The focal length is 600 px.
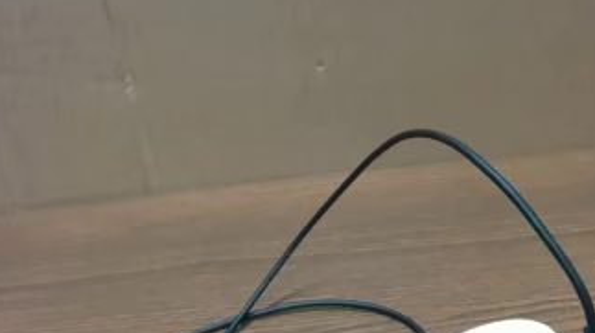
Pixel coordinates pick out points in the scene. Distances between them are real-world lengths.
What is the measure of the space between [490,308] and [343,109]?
0.29 metres

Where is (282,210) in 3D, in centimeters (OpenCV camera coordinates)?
(-1.3, 4.3, 57.3)

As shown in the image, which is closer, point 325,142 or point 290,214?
point 290,214

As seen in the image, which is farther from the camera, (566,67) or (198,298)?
(566,67)

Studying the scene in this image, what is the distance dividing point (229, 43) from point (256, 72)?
0.128 feet

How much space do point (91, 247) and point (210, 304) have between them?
0.555 ft

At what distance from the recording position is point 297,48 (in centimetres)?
60.2

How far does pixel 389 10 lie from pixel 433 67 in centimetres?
7.3

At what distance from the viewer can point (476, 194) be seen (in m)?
0.56

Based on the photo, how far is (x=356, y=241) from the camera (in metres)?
0.50

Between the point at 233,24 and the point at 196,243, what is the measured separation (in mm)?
216

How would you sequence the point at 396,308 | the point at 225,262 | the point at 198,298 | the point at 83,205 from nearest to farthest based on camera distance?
the point at 396,308 < the point at 198,298 < the point at 225,262 < the point at 83,205

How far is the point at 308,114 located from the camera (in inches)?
24.62

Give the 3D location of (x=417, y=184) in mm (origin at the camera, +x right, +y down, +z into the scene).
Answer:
(120, 19, 589)

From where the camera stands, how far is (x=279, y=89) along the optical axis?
61.6cm

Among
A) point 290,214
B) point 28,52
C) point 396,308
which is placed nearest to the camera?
point 396,308

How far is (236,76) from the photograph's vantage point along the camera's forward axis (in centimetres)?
61.3

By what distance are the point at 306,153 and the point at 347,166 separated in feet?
0.15

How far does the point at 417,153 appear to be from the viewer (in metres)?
0.63

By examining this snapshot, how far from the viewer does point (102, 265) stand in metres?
0.52

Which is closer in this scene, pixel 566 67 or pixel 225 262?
pixel 225 262

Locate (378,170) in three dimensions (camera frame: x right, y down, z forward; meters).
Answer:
(0.087, 0.004, 0.633)

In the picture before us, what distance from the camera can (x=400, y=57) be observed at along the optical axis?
602mm
